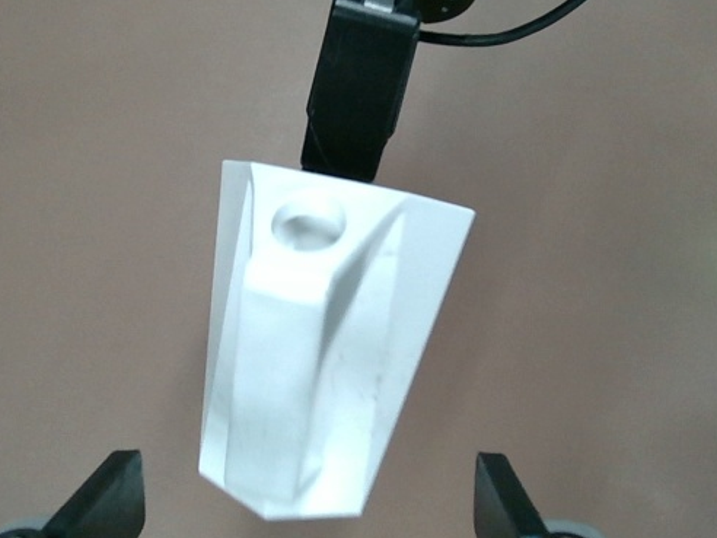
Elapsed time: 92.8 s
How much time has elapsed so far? 92.8 seconds
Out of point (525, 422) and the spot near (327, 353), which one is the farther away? Point (525, 422)
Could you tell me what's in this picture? An angular white object with a round hollow sits against a black part with a cable above it, over a plain brownish surface, with two dark gripper fingers at the lower edges.
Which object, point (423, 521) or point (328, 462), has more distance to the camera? Point (423, 521)
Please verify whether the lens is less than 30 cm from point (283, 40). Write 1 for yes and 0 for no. 0
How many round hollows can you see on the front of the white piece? Just one
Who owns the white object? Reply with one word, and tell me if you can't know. Unknown
